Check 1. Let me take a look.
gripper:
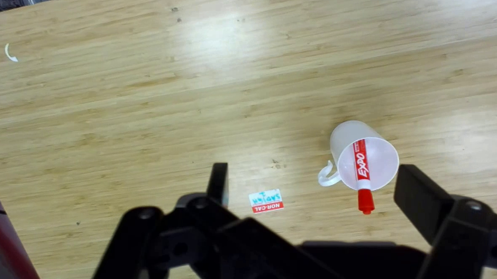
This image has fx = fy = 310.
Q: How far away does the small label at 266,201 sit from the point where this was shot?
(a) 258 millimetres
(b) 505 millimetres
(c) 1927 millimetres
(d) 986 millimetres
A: (b)
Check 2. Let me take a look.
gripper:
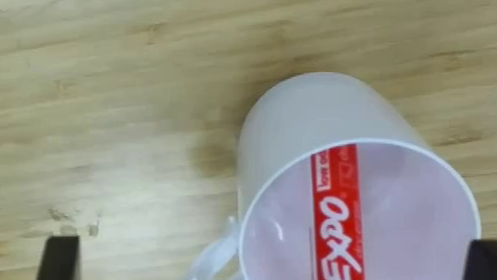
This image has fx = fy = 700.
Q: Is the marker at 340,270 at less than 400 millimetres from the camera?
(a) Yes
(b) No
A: (a)
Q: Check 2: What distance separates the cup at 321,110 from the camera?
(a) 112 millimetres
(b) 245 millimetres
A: (b)
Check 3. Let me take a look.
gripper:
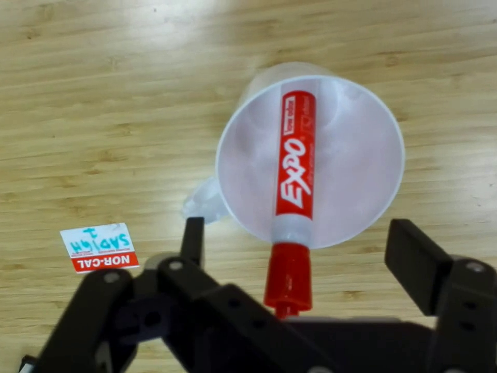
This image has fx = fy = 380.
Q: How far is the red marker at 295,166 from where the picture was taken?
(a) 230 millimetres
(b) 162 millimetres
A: (b)
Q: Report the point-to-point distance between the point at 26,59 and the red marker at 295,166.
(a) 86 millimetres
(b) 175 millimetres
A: (b)
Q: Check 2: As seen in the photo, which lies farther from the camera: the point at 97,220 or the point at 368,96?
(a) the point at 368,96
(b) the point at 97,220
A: (b)
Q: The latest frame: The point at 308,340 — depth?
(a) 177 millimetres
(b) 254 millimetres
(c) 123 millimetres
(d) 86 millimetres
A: (d)
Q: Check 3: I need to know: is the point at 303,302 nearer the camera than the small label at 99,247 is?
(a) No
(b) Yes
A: (b)
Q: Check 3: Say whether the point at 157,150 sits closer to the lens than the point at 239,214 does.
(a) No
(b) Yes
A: (a)
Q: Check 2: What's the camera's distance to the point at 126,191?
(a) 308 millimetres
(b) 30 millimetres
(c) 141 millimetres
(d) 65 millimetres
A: (a)
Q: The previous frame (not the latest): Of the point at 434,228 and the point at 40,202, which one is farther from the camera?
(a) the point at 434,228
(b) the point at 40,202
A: (b)
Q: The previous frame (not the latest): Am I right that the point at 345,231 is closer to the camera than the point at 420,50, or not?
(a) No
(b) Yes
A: (b)
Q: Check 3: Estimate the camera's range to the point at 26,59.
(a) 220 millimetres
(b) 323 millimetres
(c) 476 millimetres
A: (a)
